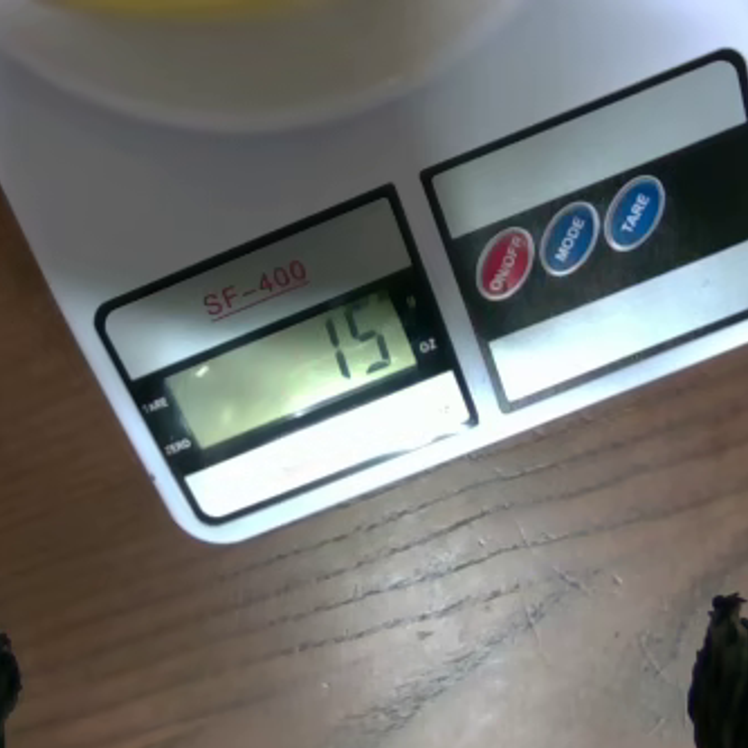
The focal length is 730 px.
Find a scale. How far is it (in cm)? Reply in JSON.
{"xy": [380, 277], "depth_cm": 15.3}
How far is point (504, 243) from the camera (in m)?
0.15
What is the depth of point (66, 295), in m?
0.15
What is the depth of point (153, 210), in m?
0.15
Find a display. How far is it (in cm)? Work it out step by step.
Pixel: (344, 349)
Edge pixels: (182, 417), (400, 327)
Apparent span = √((400 - 182)² + (417 - 327)²) = 236 px
Real span ≈ 5.1 cm
Depth = focal length · real span / apparent span = 730 · 5.1 / 236 = 15.8 cm
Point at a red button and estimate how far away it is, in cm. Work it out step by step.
Pixel: (504, 261)
Edge pixels: (506, 230), (506, 297)
Apparent span = 297 - 230 = 67 px
Real span ≈ 1.4 cm
Depth = focal length · real span / apparent span = 730 · 1.4 / 67 = 15.3 cm
